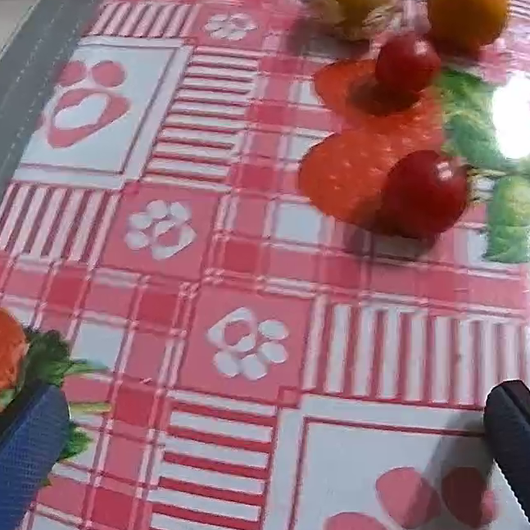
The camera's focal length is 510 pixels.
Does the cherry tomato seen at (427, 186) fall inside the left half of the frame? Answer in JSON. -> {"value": "no"}
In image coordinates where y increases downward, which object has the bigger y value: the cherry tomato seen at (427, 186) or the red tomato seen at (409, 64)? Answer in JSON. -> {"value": "the cherry tomato"}
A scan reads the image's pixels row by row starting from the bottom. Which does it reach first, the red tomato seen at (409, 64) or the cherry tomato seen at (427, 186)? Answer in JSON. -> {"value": "the cherry tomato"}
